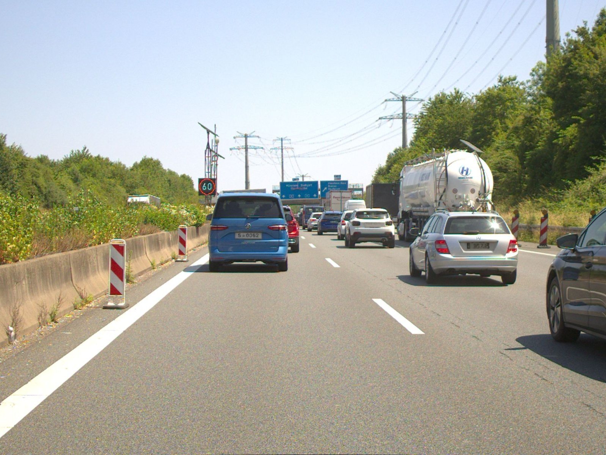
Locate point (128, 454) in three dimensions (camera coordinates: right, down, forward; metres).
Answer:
(-1.07, 1.38, 7.99)

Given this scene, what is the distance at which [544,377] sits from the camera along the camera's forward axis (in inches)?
454

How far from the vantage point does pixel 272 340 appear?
14.8 m

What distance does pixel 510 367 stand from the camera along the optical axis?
12298mm

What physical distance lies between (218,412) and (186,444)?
1.38 m

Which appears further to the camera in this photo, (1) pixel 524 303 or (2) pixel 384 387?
(1) pixel 524 303

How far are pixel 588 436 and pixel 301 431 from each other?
1.91 metres

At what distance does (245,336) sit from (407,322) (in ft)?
8.43

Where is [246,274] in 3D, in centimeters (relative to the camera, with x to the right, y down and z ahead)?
(-124, 103, 2853)

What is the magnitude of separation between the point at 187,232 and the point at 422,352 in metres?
29.1

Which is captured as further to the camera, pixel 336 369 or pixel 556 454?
pixel 336 369

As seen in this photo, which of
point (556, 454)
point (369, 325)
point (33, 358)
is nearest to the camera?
point (556, 454)

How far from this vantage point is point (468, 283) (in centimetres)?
2587

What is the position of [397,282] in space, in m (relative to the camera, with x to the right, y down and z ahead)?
(1.88, 1.09, 25.87)

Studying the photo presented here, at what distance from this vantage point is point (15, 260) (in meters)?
15.8

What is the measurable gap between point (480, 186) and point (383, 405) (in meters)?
40.7

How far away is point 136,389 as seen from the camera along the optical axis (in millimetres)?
10790

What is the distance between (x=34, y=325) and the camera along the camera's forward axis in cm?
1487

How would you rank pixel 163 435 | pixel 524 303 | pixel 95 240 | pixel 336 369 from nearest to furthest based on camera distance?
pixel 163 435, pixel 336 369, pixel 524 303, pixel 95 240

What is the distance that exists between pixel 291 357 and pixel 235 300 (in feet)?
26.0

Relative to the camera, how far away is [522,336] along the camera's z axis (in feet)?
49.8

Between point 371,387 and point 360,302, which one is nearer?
point 371,387

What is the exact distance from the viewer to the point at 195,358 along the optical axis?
42.8 feet
